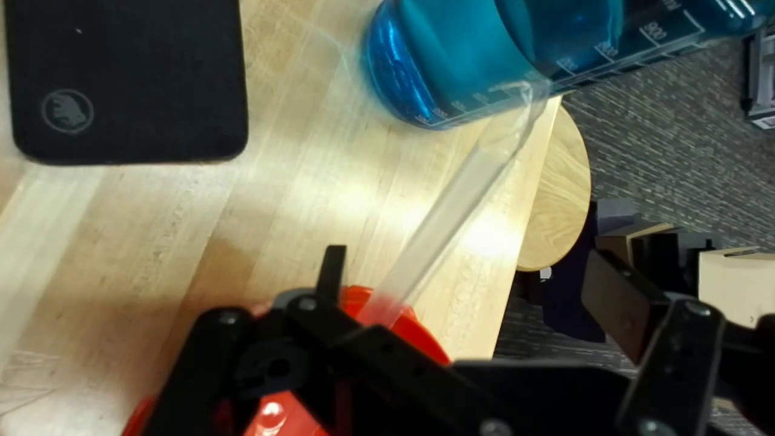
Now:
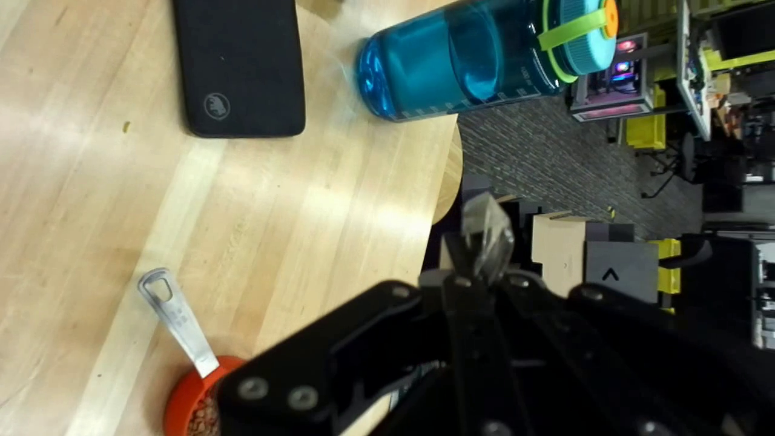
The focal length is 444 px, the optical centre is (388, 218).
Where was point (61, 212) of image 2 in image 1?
out of view
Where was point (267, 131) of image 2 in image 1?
[170, 149]
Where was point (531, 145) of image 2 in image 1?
[694, 160]
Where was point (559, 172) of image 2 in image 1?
[736, 192]
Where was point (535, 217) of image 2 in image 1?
[702, 253]
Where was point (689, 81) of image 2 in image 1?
out of view
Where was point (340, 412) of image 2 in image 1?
on the gripper
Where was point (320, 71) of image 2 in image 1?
[296, 54]
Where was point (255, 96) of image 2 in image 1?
[146, 92]
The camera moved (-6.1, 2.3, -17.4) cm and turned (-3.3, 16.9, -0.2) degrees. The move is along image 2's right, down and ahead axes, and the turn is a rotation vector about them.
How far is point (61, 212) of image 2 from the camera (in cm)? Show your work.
Match in image 1: out of view, so can't triangulate
Depth by eye: about 25.5 cm
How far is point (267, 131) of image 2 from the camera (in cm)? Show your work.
Match in image 1: (170, 149)
Lens distortion: small
With the camera's turn undone = (170, 149) rotated by (3.3, -16.9, 0.2) degrees = (-31, 102)
Parallax in x = -31 - 267 = -298 px
Pixels from centre = -31 - 388 = -419 px
Depth = (focal length * move right - pixels from centre * move ahead) / parallax = (444 * (-6.1) - (-419) * (-17.4)) / (-298) = (-2708.4 - 7290.6) / (-298) = -9999 / (-298) = 33.6 cm
